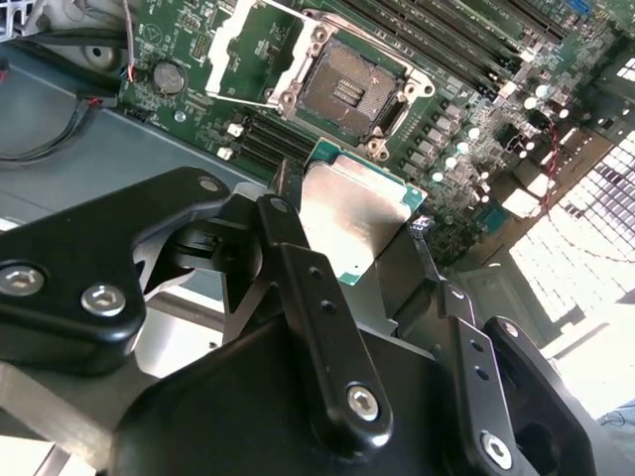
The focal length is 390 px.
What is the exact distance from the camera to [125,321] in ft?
0.198

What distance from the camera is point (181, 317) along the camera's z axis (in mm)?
190

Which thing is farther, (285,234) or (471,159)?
(471,159)

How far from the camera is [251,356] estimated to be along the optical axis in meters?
0.068

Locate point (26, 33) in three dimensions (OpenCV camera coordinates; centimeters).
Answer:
(-19.2, -13.4, 25.7)

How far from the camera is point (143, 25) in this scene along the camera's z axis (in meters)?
0.253

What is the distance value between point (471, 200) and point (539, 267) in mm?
77

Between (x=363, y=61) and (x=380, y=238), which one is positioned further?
(x=363, y=61)

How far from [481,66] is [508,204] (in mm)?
100

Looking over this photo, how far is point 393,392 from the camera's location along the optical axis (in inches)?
2.99

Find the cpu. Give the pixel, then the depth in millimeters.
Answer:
(352,223), 150 millimeters

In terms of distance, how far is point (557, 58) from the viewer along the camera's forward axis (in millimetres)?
258

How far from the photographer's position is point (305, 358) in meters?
0.067

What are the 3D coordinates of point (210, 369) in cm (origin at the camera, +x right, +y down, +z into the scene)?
(-1.7, 2.1, 6.2)

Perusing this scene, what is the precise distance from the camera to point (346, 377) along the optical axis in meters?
0.064

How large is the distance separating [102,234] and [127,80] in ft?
0.806

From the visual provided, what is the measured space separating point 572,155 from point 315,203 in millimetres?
234

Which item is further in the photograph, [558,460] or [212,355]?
[558,460]
